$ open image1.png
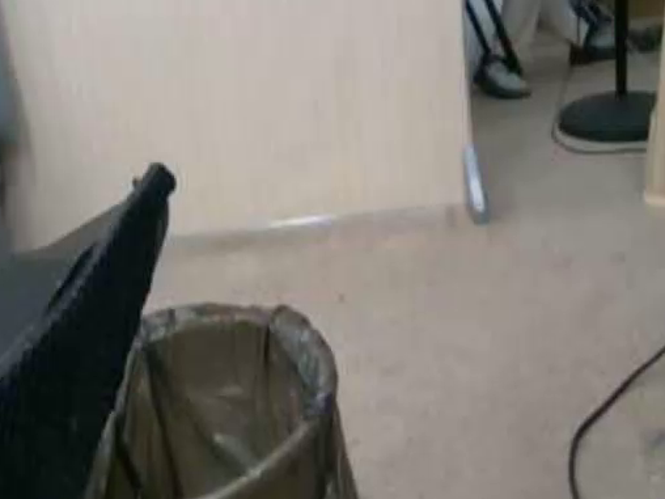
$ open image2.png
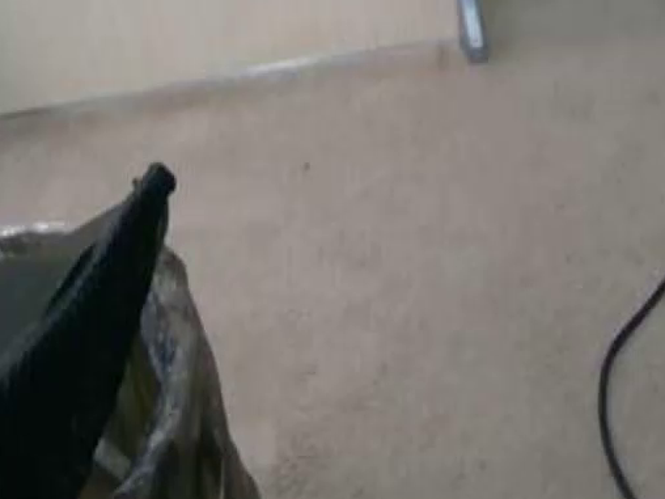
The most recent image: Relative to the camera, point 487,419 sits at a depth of 0.59 m.
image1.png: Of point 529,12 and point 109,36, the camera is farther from point 529,12.
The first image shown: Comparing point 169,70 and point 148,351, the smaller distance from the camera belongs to point 148,351.
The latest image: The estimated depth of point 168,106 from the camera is 1.32 m.
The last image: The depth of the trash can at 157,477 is 0.26 m.
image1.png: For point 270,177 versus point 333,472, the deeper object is point 270,177.
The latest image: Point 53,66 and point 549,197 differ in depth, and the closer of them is point 549,197.
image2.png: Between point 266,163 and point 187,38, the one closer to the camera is point 266,163.
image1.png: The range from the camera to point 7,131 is 1.59 m.
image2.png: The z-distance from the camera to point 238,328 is 0.78 m.
